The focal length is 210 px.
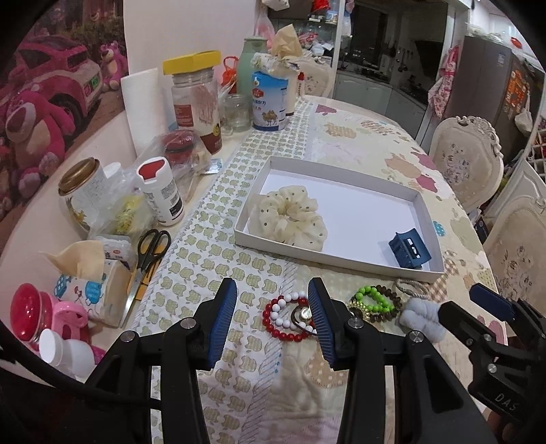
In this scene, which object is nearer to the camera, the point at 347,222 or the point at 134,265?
the point at 134,265

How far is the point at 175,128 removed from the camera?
0.41m

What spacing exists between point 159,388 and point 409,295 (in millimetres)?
364

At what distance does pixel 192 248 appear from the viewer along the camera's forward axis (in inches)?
11.67

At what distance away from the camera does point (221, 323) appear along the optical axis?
3.36 inches

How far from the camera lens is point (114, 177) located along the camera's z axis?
0.816 ft

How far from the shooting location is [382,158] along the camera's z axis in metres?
0.51

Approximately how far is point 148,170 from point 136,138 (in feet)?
0.57

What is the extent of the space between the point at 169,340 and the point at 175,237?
0.27 metres

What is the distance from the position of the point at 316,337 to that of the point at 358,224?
0.20m

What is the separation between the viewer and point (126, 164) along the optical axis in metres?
0.36

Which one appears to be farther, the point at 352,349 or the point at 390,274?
the point at 390,274

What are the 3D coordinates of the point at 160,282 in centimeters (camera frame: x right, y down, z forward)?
(-15.7, 7.4, 25.6)

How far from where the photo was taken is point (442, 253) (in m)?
0.31

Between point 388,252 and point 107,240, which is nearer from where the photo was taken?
point 107,240

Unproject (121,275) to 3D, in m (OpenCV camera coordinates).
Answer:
(-0.216, 0.065, 0.236)

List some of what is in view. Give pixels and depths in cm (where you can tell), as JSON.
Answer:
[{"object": "grey rope hair tie", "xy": [411, 287]}, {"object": "cream dotted scrunchie", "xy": [288, 218], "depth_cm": 31.1}, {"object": "desk", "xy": [369, 137], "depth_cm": 59.9}, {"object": "white bottle", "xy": [158, 193], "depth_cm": 27.3}]

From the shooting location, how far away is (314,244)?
282mm
